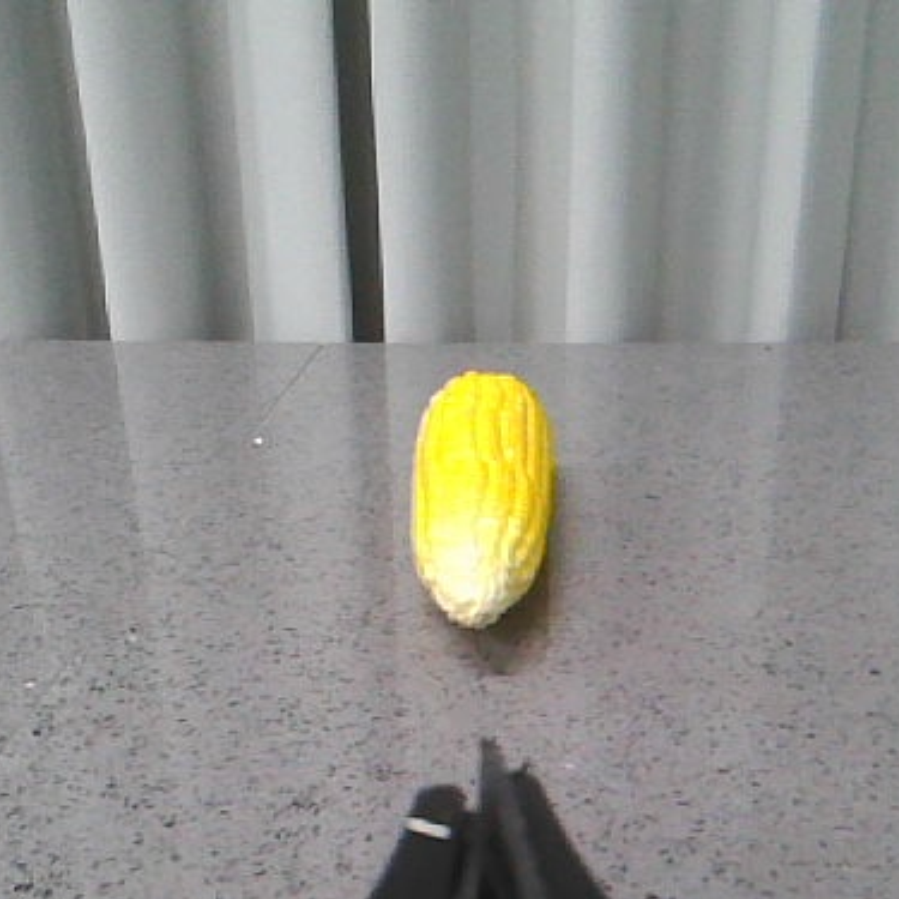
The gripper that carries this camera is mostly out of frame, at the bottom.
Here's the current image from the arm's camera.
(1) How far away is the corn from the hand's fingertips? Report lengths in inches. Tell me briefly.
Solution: Distance from the fingertips to the corn: 10.1 inches.
